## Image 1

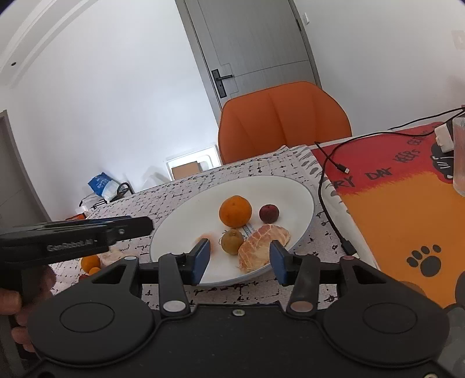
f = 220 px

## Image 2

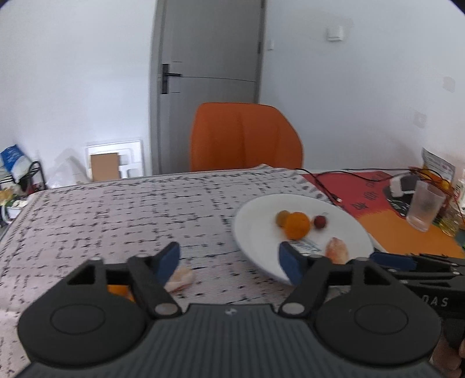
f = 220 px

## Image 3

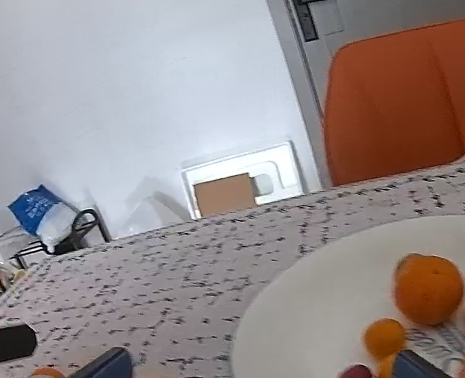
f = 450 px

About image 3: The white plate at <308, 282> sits 0.29 metres from the camera.
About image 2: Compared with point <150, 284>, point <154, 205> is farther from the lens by 0.30 metres.
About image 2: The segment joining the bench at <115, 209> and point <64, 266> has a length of 0.15 metres.
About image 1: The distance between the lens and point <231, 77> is 1.50 metres.
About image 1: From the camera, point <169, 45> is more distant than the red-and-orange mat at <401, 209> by 1.16 metres.
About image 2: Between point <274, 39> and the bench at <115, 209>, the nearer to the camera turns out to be the bench at <115, 209>.
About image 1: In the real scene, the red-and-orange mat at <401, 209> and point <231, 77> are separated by 1.58 metres, point to point.
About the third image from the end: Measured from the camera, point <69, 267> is 0.32 metres away.
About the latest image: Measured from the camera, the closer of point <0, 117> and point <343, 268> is point <343, 268>.
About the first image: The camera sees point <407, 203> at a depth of 0.22 metres.
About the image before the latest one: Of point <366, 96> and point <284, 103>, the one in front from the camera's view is point <366, 96>.
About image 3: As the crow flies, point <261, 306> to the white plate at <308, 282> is 0.04 metres.
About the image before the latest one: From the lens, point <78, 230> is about 0.29 metres away.
